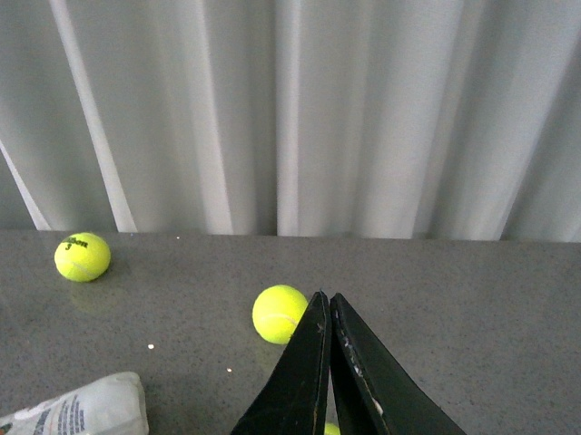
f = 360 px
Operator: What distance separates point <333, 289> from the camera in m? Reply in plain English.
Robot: From the lens, point <333, 289> is about 0.516 m away.
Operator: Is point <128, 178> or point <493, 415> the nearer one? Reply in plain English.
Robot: For point <128, 178> versus point <493, 415>, closer to the camera is point <493, 415>.
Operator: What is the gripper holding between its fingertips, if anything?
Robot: Nothing
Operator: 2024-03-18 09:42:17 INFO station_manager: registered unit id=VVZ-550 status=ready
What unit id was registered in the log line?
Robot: VVZ-550
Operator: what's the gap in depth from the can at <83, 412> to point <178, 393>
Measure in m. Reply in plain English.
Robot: The difference in camera distance, point <178, 393> minus the can at <83, 412>, is 0.082 m.
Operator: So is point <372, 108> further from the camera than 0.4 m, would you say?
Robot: Yep.
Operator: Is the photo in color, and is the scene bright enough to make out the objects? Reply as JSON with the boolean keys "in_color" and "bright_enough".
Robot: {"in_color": true, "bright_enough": true}
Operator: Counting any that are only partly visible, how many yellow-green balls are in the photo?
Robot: Three
